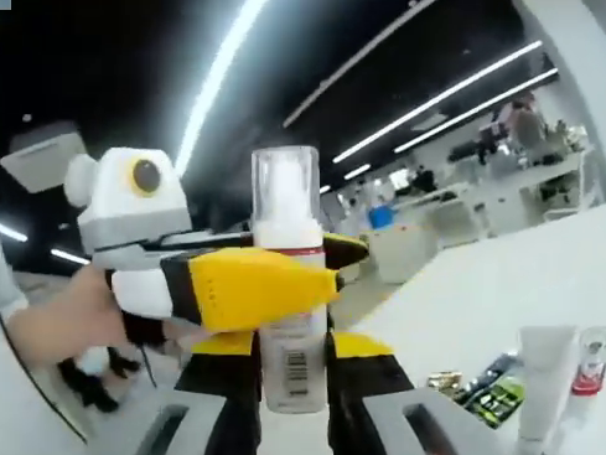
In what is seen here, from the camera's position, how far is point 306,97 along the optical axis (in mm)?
3254

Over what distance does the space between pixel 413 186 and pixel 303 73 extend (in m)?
3.256

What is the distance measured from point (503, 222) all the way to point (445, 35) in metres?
2.547

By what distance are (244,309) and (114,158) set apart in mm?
131

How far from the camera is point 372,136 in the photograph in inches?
186.18

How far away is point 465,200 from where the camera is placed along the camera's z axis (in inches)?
68.07

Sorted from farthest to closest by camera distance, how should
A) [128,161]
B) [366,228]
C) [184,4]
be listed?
[366,228], [184,4], [128,161]

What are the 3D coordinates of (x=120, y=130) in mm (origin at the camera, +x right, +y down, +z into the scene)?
(-2000, -1044, 2240)

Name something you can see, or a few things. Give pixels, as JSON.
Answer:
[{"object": "worktop", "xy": [523, 288]}]

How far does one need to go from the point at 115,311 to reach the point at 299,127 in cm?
442.9

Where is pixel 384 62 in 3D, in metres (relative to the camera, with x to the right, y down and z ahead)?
(1.162, -2.275, 3.012)

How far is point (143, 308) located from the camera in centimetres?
9.5

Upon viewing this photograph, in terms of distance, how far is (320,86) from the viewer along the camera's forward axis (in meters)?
3.022

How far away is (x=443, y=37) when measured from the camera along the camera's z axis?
244.5 centimetres

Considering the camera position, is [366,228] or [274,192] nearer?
[274,192]

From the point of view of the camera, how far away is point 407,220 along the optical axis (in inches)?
114.02

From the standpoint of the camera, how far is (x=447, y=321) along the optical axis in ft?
1.819

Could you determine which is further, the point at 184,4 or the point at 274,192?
the point at 184,4
